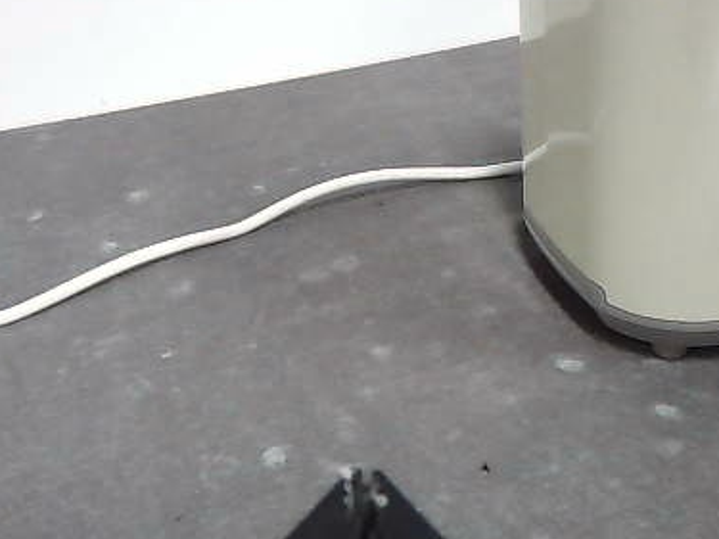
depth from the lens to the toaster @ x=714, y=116 ~285 mm
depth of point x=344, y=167 ~564 mm
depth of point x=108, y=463 ~332 mm
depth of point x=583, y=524 ~273 mm
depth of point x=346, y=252 ~460 mm
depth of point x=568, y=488 ~289 mm
